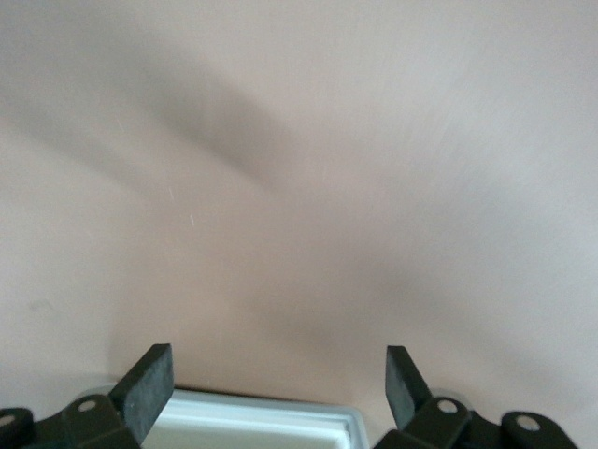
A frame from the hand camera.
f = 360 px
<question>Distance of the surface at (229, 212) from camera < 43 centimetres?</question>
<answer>Yes.</answer>
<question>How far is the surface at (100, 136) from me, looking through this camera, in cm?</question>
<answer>Approx. 24.9 centimetres.</answer>
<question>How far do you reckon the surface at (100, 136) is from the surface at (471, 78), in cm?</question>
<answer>Approx. 25.5 centimetres.</answer>
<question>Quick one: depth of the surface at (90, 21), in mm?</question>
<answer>Approx. 214 millimetres.</answer>
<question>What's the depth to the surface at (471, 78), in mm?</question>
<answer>Approx. 238 millimetres.</answer>
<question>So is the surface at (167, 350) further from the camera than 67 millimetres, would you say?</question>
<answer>Yes.</answer>
